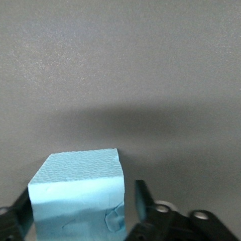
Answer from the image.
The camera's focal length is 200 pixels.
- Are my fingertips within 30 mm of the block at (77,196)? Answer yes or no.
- No
